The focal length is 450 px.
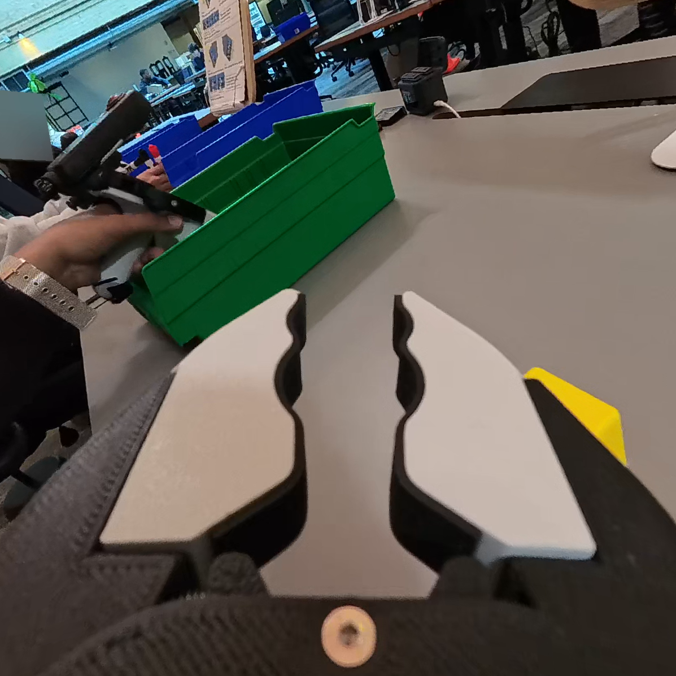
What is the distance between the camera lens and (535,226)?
1.158 feet

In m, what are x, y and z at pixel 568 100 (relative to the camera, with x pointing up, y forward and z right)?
(0.273, 0.502, 0.265)

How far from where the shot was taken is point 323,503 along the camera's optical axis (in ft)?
0.822

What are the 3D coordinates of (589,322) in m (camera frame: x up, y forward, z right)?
(0.010, 0.259, 0.146)

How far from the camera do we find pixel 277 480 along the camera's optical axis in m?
0.074

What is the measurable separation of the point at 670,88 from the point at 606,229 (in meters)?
0.238

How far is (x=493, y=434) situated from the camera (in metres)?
0.082

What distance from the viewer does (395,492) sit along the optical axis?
0.080 meters

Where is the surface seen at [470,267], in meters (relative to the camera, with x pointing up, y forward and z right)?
(0.056, 0.351, 0.104)

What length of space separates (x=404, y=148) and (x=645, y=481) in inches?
21.41

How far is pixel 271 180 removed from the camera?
402 millimetres

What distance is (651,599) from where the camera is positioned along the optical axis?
58 mm

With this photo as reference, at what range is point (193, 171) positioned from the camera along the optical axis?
949 millimetres

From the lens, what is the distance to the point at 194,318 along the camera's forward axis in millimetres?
400
